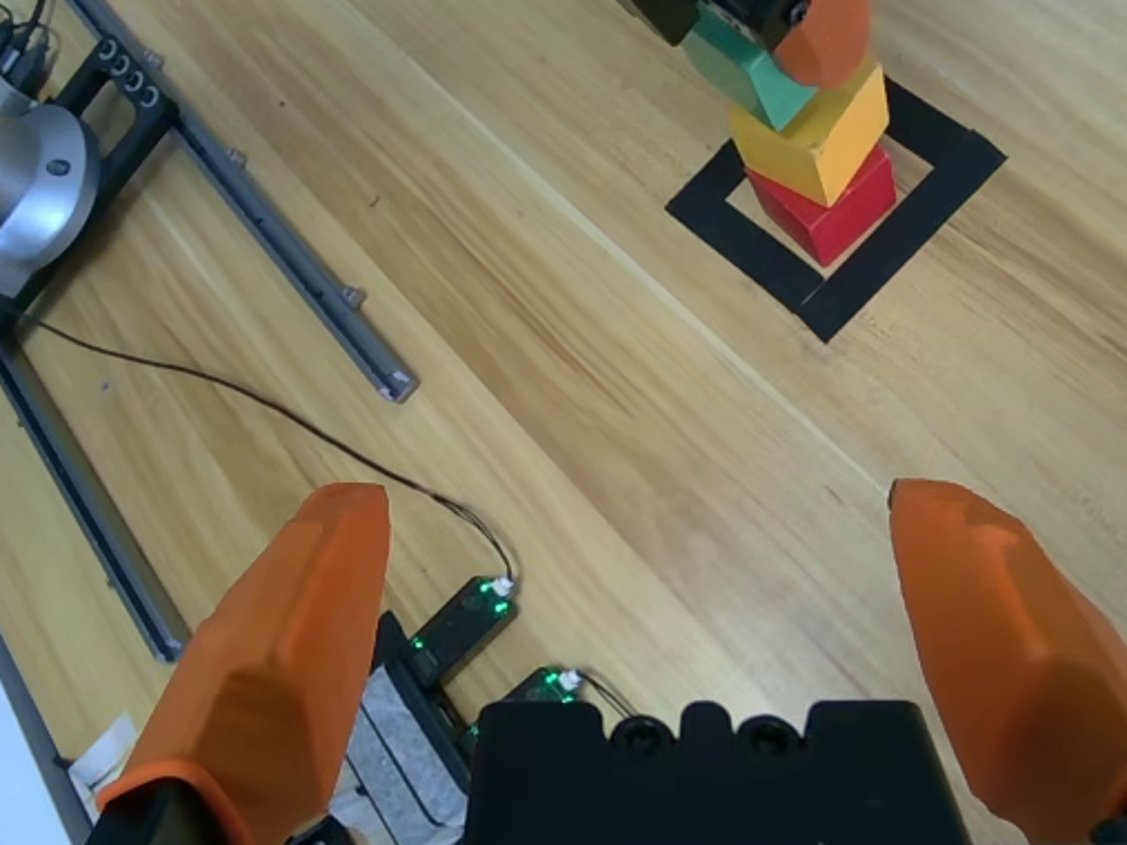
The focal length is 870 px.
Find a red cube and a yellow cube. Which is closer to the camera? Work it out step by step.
Red cube: at (825, 232), depth ≈ 34.5 cm
Yellow cube: at (821, 150), depth ≈ 29.4 cm
Comparison: 29.4 < 34.5
Closer to the camera: yellow cube
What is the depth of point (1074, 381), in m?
0.324
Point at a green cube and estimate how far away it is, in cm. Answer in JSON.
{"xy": [723, 54], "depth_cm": 25.3}
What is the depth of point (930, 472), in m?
0.338
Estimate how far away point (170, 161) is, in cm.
53.7
